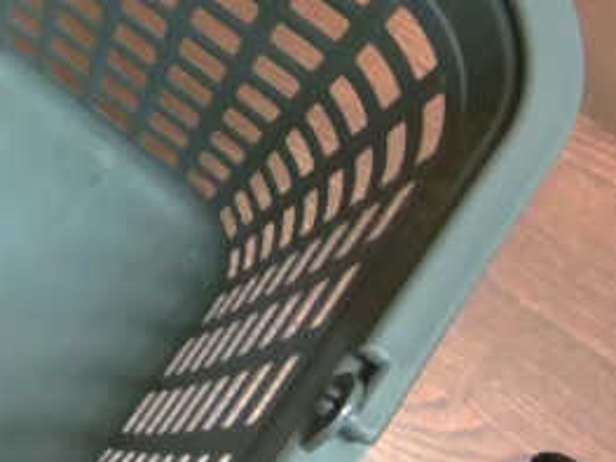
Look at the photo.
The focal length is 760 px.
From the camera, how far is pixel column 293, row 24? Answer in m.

0.301 m

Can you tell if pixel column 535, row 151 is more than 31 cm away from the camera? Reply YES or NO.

NO

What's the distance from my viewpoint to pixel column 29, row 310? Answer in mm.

412 mm

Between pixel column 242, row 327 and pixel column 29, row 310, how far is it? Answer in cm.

15.1 cm

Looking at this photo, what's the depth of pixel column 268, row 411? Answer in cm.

20.1 cm

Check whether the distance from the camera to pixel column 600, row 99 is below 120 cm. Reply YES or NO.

YES

